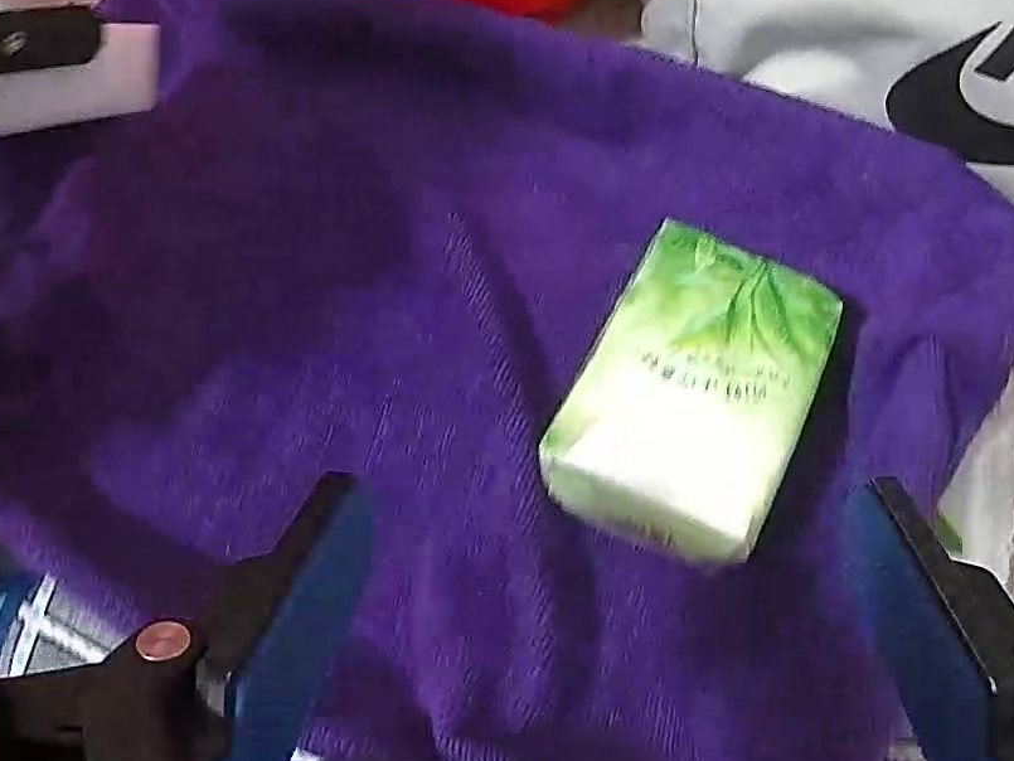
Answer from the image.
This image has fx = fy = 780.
The vertical direction in the picture that takes the green leaf-print tissue pack to the purple towel seen at x=367, y=237 is up.
To place the purple towel seen at x=367, y=237 at the green leaf-print tissue pack, the robot would have to move it horizontally to the right in the image.
